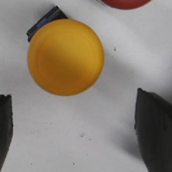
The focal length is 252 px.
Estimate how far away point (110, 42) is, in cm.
20.4
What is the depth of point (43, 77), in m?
0.124
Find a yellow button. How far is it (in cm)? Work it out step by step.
Pixel: (66, 57)
Edges: (36, 82), (90, 28)
Span in pixels = √((90 - 36)² + (82 - 28)²) = 76 px
True span ≈ 3.8 cm
Depth = focal length · true span / span in pixels = 252 · 3.8 / 76 = 12.6 cm
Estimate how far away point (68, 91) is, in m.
0.127
